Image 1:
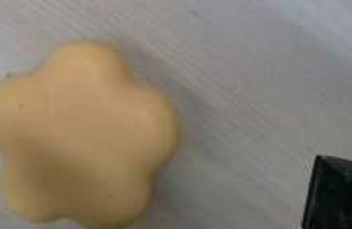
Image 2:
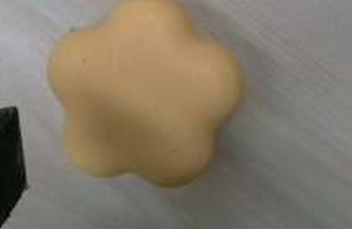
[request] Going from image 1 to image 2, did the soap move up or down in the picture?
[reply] Up
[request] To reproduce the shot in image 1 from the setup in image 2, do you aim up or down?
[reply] Up
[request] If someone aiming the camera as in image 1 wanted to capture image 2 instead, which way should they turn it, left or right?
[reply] Left
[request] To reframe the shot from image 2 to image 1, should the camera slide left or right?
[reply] Right
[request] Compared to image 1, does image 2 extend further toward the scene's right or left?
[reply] Left
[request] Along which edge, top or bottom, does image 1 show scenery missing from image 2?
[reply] Top
